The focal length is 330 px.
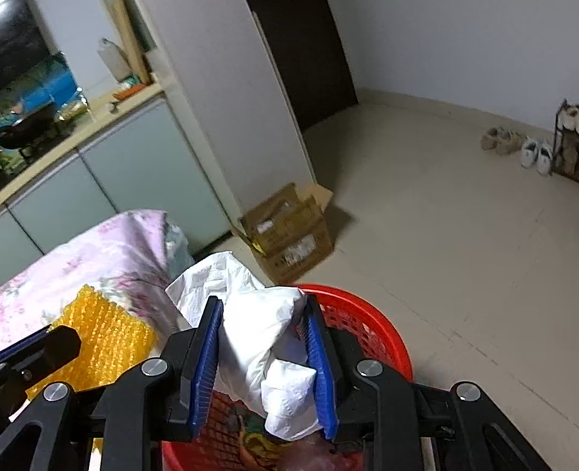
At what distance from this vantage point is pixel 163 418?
2.46 inches

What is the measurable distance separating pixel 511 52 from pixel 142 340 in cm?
180.2

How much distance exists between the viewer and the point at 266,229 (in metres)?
1.080

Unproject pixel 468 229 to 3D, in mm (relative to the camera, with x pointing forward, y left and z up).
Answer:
(1121, -682, 19)

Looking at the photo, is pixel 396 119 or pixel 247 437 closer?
pixel 247 437

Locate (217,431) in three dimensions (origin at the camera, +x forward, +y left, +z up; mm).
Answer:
(279, 67, -193)

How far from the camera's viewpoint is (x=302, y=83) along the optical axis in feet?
6.665

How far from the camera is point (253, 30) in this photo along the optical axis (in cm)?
89.1

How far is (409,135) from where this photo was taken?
1.725m

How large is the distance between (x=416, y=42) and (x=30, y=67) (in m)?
2.060

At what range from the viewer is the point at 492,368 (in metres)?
0.736

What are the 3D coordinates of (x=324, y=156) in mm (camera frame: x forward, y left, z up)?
(1828, -202, 442)

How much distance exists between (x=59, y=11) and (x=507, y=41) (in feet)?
7.199

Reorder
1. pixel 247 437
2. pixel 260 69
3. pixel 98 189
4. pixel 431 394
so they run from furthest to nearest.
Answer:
pixel 98 189
pixel 260 69
pixel 247 437
pixel 431 394

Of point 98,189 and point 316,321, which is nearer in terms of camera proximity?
point 316,321

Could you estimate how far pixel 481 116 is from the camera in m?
1.552

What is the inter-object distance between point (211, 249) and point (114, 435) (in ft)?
4.842

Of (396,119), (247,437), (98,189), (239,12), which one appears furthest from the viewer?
(396,119)

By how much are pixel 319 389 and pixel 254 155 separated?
106.5 centimetres

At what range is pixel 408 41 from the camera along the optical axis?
1633 millimetres

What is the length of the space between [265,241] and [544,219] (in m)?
1.087

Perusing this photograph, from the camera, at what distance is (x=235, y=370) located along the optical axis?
0.329ft

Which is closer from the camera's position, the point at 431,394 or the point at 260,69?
the point at 431,394
